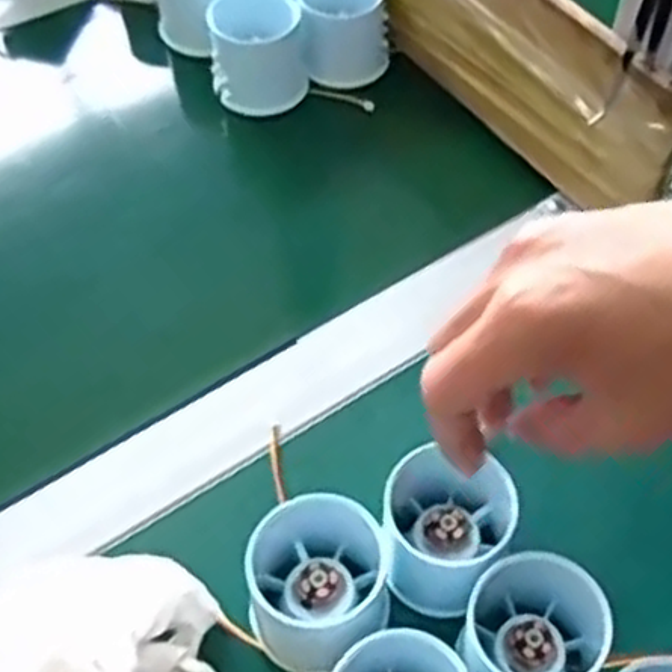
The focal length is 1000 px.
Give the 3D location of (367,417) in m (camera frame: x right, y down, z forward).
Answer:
(0.015, 0.037, 0.463)

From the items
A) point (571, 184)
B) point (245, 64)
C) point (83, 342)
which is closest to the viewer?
point (571, 184)

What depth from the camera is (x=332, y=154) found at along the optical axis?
681 mm

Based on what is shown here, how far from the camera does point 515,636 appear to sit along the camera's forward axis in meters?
0.375

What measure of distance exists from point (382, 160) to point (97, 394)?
1.226ft

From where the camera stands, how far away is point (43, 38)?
711mm

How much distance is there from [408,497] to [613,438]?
13.3 cm

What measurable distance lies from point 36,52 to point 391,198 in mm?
269

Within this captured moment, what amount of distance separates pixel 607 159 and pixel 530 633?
0.245 meters

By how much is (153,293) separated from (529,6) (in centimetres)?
48.4

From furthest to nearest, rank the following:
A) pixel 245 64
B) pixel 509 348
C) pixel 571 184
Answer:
1. pixel 245 64
2. pixel 571 184
3. pixel 509 348

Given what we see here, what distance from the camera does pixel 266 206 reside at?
763 mm

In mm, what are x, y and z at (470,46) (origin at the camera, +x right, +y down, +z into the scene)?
(75, -163, 550)

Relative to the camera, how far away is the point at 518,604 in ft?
1.326

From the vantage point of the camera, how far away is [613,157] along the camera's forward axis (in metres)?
0.492

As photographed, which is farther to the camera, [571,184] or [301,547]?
[571,184]

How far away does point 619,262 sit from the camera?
292 millimetres

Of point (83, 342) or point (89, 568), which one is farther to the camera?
point (83, 342)

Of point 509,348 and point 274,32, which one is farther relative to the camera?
point 274,32

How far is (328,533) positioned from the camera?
0.417 metres

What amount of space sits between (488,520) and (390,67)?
0.320 meters

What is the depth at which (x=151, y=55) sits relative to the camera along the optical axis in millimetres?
680

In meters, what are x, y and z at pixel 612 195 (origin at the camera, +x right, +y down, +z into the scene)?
(0.144, -0.073, 0.507)
